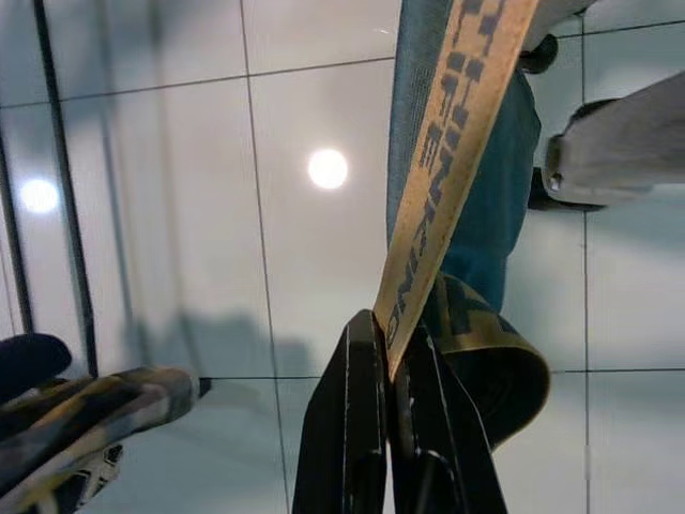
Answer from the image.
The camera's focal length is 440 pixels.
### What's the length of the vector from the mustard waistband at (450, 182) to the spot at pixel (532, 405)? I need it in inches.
Roughly 3.1 inches

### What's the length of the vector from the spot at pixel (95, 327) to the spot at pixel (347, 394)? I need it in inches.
Roughly 35.2 inches

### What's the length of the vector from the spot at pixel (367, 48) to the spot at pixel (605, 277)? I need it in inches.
Roughly 21.0 inches

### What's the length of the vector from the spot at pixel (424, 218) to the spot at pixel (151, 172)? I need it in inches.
Roughly 31.1 inches

